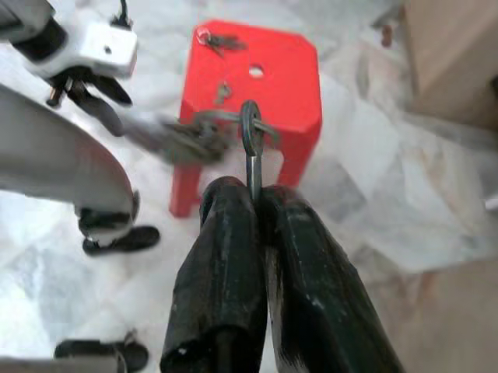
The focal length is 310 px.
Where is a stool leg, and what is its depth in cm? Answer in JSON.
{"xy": [185, 176], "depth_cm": 70.1}
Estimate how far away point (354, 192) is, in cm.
99.6
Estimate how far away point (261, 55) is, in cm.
62.3
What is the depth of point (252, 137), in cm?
10.1
